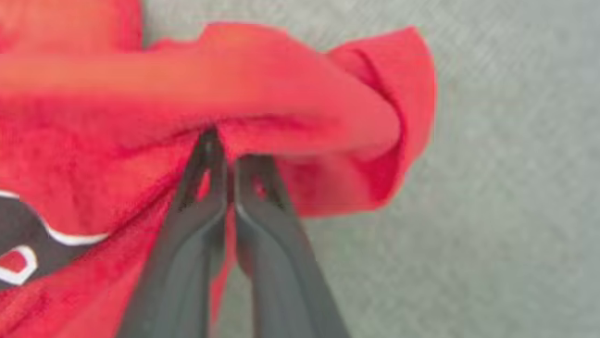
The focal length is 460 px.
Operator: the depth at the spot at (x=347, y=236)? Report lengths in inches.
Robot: Estimated at 6.8 inches.
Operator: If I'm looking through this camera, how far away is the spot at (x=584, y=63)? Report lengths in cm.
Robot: 20.0 centimetres.
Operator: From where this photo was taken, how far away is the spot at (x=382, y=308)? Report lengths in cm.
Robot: Looks like 17.8 centimetres.
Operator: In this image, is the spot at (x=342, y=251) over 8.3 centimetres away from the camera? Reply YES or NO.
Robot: YES.
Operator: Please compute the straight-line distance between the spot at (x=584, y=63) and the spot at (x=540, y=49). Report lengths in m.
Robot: Around 0.021 metres, point to point.
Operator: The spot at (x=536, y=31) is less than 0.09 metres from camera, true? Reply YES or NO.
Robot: NO.
